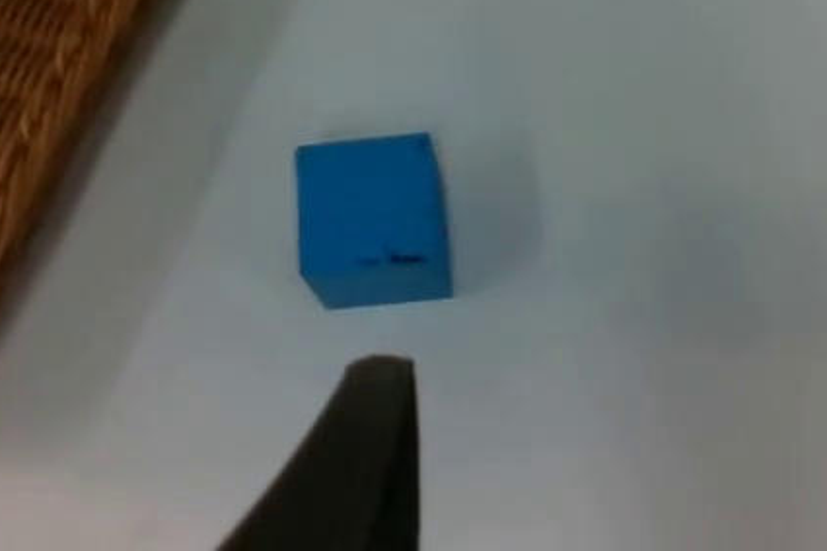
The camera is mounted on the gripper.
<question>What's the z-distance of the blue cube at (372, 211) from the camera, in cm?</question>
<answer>41.5</answer>
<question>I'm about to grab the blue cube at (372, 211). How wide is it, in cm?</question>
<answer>5.1</answer>
